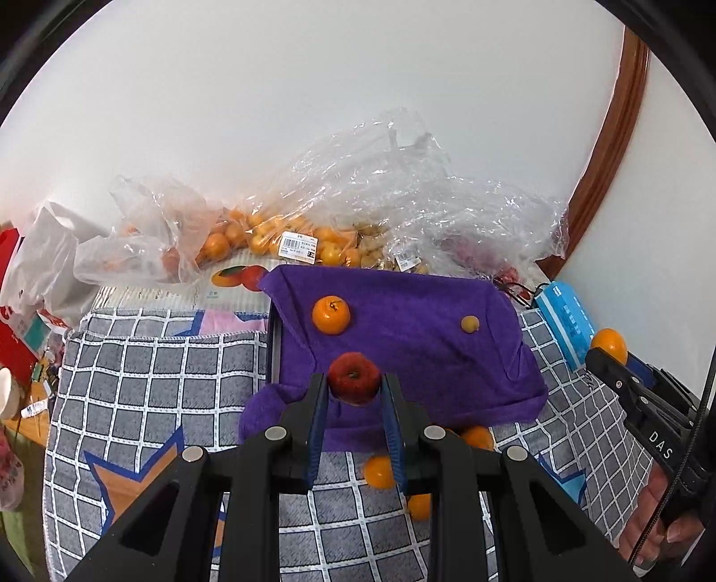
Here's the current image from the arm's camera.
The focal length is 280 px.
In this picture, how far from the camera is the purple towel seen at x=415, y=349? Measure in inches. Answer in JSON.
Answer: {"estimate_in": 12.7}
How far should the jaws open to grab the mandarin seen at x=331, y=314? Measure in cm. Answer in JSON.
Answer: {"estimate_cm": 4.4}
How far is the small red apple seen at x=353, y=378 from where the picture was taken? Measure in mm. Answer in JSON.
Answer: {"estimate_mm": 114}
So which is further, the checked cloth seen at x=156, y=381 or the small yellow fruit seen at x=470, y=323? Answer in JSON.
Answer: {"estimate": "small yellow fruit"}
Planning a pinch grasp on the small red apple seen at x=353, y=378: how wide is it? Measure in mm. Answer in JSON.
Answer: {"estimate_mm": 23}
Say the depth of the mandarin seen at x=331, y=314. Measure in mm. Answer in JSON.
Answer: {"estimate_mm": 294}
